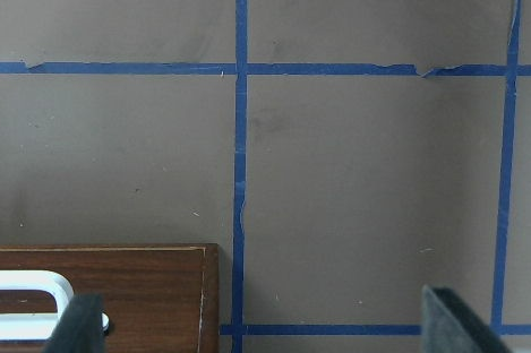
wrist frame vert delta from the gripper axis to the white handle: 8.4 centimeters down
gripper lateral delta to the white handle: 12.3 centimeters to the left
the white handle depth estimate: 30.8 centimeters
